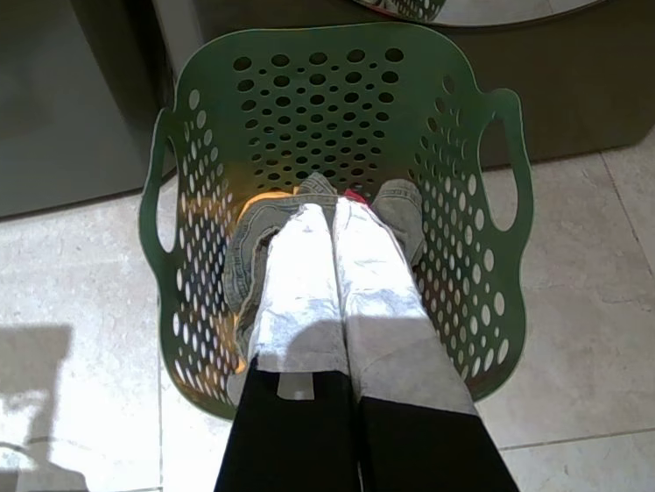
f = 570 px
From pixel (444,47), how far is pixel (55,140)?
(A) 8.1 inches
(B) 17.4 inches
(B) 17.4 inches
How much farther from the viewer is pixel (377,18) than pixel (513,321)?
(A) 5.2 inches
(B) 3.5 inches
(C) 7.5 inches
(B) 3.5 inches
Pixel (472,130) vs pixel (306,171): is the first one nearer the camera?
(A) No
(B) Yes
(B) Yes
